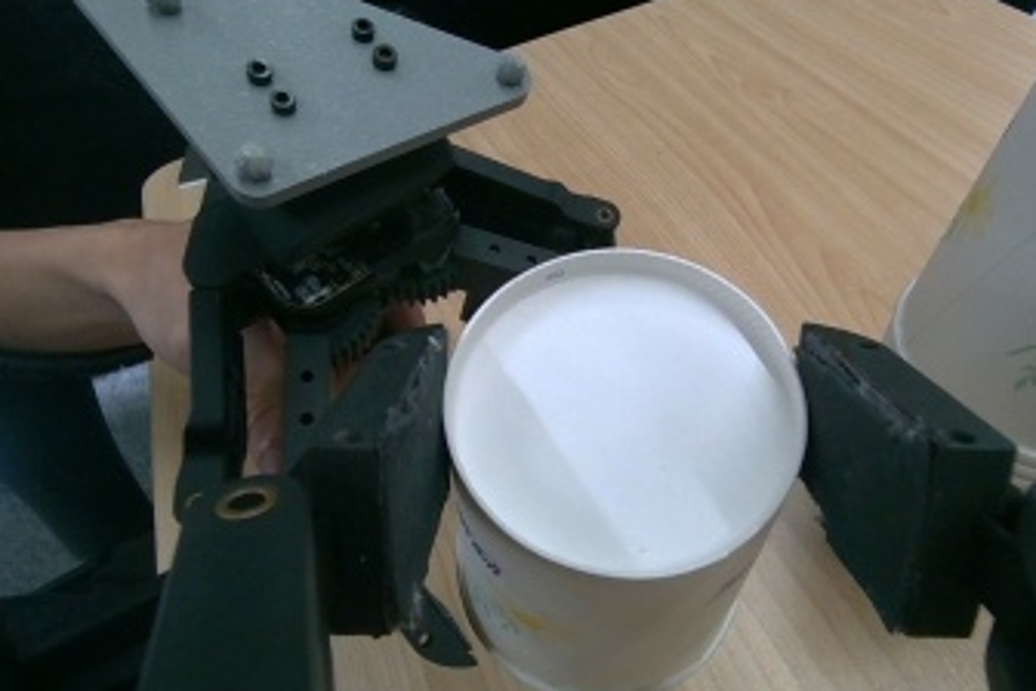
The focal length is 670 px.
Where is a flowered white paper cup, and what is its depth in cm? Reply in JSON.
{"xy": [612, 461], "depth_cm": 9.3}
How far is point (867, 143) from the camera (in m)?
0.390
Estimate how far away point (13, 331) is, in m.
0.244
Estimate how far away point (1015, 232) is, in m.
0.134
